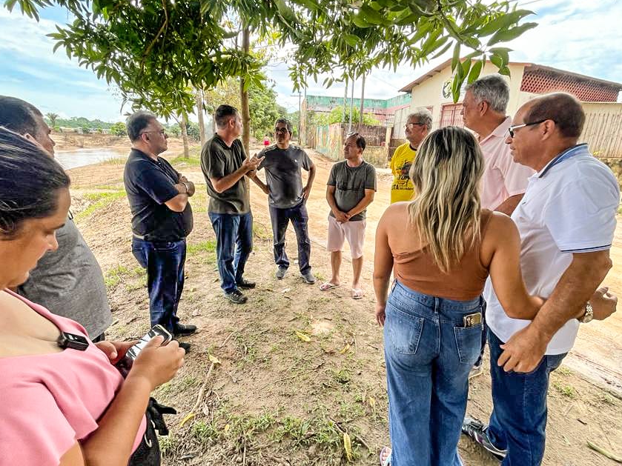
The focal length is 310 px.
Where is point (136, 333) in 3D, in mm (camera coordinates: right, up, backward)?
(-1848, -1072, -3368)

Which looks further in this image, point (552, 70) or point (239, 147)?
point (552, 70)

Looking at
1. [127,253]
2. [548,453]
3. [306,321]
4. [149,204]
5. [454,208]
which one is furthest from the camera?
[127,253]

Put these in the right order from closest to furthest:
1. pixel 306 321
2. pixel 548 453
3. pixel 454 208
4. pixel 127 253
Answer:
1. pixel 454 208
2. pixel 548 453
3. pixel 306 321
4. pixel 127 253

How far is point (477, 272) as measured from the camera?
1.39m

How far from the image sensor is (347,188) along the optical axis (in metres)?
4.06

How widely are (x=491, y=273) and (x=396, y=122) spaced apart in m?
24.2

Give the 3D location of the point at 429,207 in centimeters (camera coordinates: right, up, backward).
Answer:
(54, 12, -139)

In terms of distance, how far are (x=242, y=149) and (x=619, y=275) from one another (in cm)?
623

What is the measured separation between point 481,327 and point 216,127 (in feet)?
11.2

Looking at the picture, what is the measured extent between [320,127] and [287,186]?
21.5 metres

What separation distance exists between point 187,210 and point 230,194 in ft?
2.66

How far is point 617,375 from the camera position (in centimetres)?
280

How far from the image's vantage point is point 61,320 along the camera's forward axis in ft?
3.53

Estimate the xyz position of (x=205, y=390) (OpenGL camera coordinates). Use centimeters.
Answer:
(-88, -133, -265)

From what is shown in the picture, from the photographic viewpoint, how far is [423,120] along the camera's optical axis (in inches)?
133

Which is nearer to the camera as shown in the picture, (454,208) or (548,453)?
(454,208)

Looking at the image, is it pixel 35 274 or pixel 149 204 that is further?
pixel 149 204

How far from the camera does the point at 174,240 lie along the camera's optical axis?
295 cm

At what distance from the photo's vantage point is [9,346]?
2.45 ft

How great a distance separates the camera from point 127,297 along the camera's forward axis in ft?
13.6

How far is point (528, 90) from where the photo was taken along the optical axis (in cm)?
1470

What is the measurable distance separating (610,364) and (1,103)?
5.19 meters
